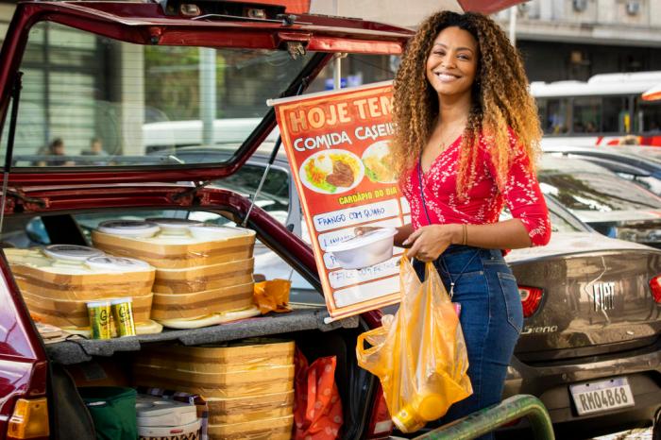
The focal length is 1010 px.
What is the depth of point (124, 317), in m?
3.41
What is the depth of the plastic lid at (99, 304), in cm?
338.5
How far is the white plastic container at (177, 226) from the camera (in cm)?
410.2
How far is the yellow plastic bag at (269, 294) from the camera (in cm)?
407.8
